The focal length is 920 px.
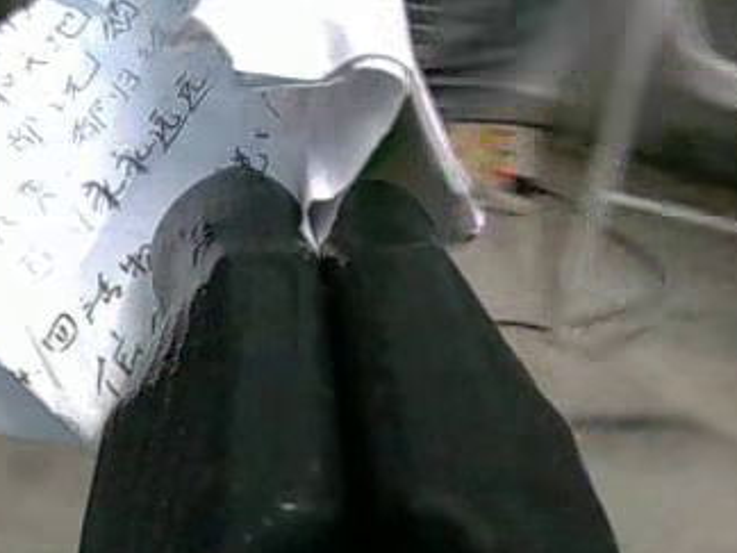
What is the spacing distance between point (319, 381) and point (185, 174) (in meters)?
0.065

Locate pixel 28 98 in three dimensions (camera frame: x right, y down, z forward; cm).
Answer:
(-4.8, -2.5, 12.3)

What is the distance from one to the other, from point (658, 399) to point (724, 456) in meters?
0.085

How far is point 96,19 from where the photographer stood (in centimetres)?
13.0

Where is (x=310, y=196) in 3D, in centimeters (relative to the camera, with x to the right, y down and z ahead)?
(-0.6, -0.8, 9.5)

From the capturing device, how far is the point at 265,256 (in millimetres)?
73

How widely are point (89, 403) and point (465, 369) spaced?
0.184ft

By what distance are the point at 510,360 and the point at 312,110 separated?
0.132 feet

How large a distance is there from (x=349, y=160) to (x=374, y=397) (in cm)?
3.7

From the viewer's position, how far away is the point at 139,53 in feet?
0.424

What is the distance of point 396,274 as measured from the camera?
0.241 feet

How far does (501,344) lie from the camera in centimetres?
7.1

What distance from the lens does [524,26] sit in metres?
0.451

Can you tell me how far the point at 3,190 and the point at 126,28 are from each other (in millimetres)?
32

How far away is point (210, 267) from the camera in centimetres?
7.2

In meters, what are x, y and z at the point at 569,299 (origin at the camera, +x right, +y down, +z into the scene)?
(0.233, 0.024, 1.153)

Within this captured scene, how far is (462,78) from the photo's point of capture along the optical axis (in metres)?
0.465

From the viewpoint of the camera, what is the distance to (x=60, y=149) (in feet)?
0.400
